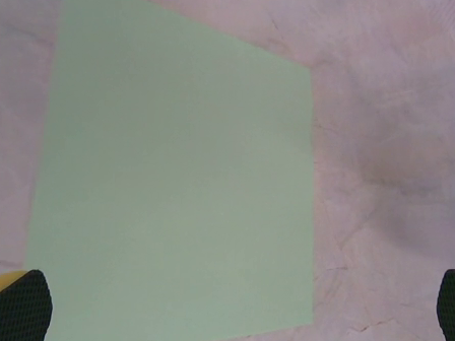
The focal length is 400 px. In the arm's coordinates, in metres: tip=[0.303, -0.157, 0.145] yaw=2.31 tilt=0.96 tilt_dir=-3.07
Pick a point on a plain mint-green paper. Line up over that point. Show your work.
Plain mint-green paper: at (171, 229)
Spot straight below the gripper: (59, 266)
Gap right in the image ≈ 0.059 m
Gap up in the image ≈ 0.018 m
Image right, in the arm's axes = (cos(yaw), sin(yaw)) = (cos(2.31), sin(2.31)) = (-0.674, 0.739)
Image up, in the arm's axes = (-sin(yaw), cos(yaw)) = (-0.739, -0.674)
Move = gap right × image right + gap up × image up = 0.059 × (-0.674, 0.739) + 0.018 × (-0.739, -0.674) = (-0.053, 0.031) m
Goal = tip + move = (0.303, -0.157) + (-0.053, 0.031) = (0.250, -0.126) m
Distance to move = √((-0.053)² + 0.031²) = 0.061 m
Lined up before the move (within 0.02 m)? 0.061 ≥ 0.02, so no
